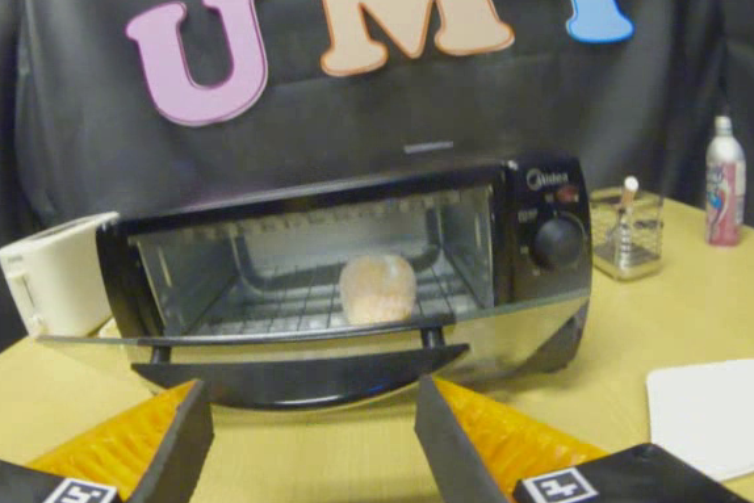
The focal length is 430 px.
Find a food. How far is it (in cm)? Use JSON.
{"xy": [378, 279], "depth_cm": 30.1}
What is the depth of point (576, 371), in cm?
29.5
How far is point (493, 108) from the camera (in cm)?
67.8
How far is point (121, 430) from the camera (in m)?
0.102
